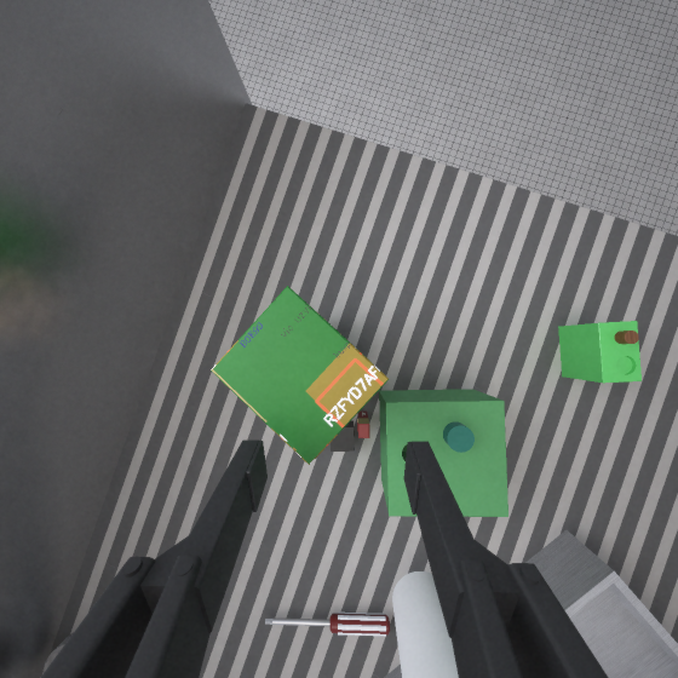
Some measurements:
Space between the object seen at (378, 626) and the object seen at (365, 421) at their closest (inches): 9.4 in
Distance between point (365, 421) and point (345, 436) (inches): 1.6 in
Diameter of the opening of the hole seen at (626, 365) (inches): 0.8 in
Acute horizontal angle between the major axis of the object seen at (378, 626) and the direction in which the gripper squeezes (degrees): 1°
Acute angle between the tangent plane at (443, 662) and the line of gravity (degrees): 1°
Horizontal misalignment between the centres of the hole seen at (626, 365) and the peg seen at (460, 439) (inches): 7.7 in
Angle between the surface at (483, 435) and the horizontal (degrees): 0°
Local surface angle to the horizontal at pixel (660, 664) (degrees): 90°
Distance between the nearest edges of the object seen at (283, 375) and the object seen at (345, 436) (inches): 1.2 in
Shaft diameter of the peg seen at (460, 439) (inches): 1.0 in
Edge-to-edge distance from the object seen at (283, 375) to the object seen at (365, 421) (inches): 1.4 in
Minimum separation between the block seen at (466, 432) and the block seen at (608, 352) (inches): 4.4 in
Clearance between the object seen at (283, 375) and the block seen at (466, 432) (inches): 1.5 in
